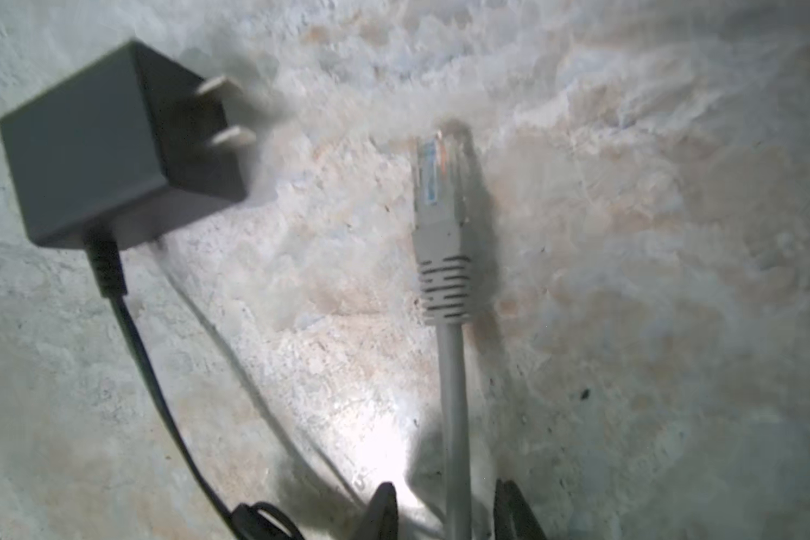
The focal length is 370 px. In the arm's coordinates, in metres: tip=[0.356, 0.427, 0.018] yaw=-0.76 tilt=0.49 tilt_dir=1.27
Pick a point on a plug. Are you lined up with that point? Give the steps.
Plug: at (440, 197)
Going straight down, the gripper lands at: (441, 501)
Error right in the picture: about 0.001 m
Error up in the picture: about 0.071 m
Picture right, in the arm's axes = (cos(yaw), sin(yaw)) = (cos(-0.76), sin(-0.76)) = (0.725, -0.689)
Picture up, in the arm's axes = (-sin(yaw), cos(yaw)) = (0.689, 0.725)
Move = error right * picture right + error up * picture up = 0.001 * (0.725, -0.689) + 0.071 * (0.689, 0.725) = (0.050, 0.051) m
Target = tip + move = (0.356, 0.427) + (0.050, 0.051) = (0.406, 0.478) m
Length of the move = sqrt(0.050^2 + 0.051^2) = 0.071 m
Lined up (within 0.02 m)? 0.071 >= 0.02, so no
